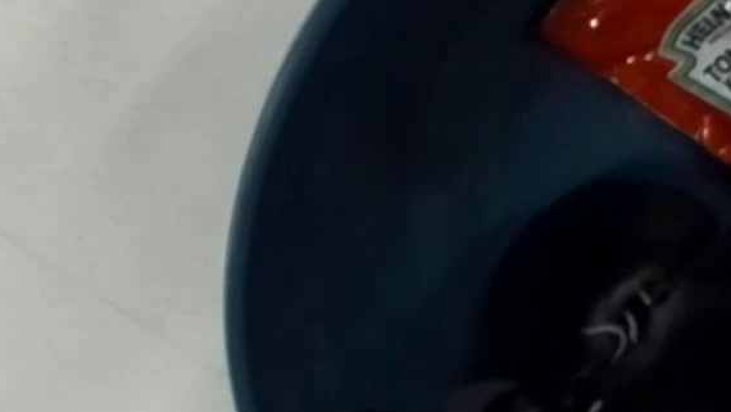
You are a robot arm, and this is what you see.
- which is nearer, the red ketchup packet or the spot at pixel (23, 225)
Answer in a sentence.
- Between the red ketchup packet and the spot at pixel (23, 225), the one more in the foreground is the red ketchup packet.
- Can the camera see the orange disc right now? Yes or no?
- No
